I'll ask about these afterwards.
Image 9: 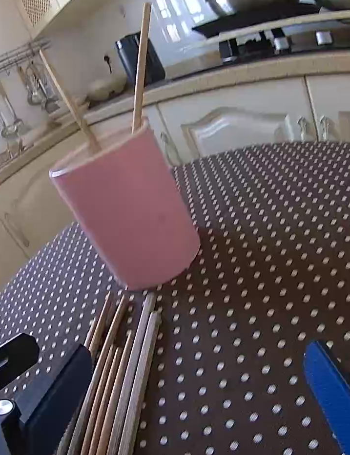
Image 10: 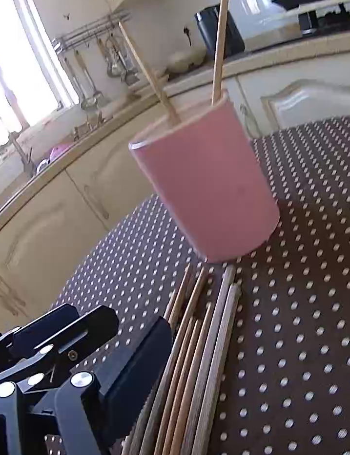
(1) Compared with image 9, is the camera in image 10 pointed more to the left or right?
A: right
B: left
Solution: B
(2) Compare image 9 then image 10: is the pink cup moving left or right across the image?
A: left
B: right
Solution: B
